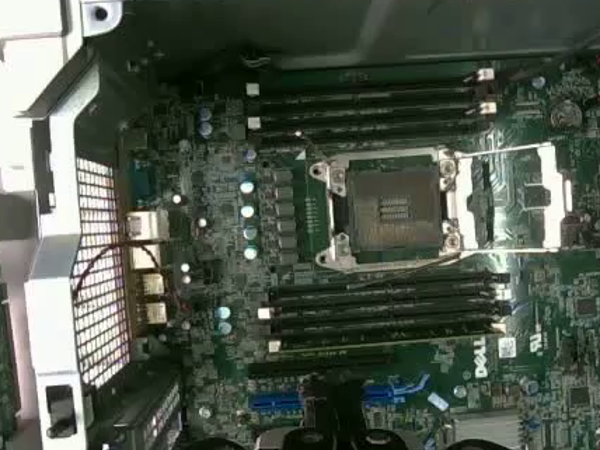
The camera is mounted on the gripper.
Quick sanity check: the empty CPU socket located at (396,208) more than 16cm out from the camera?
yes
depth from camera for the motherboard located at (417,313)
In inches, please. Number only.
13.8
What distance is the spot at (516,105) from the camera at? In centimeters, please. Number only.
35.1
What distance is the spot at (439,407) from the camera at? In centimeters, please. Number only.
35.3
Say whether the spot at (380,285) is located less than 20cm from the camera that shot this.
no
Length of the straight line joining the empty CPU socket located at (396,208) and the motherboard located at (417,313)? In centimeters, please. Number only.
6.8
